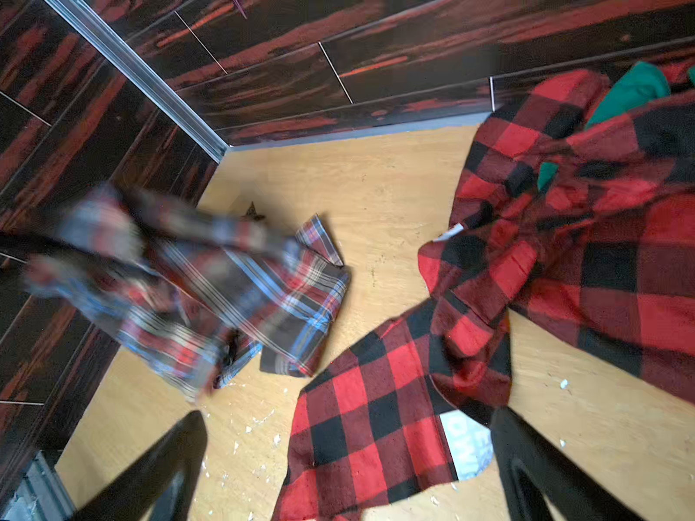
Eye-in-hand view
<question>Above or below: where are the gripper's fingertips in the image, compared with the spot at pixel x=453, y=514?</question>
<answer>above</answer>
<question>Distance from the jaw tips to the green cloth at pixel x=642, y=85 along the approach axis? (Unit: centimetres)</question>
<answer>27.3</answer>
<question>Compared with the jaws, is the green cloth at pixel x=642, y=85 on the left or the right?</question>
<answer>right</answer>
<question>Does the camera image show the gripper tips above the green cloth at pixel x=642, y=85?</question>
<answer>no</answer>
